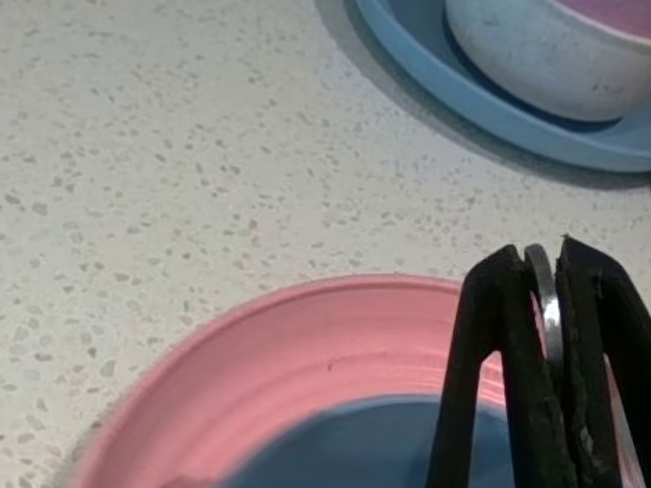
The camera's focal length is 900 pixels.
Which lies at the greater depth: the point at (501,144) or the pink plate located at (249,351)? point at (501,144)
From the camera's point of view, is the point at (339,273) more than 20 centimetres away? Yes.
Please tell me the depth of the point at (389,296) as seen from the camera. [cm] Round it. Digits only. 26
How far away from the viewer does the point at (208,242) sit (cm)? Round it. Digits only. 30
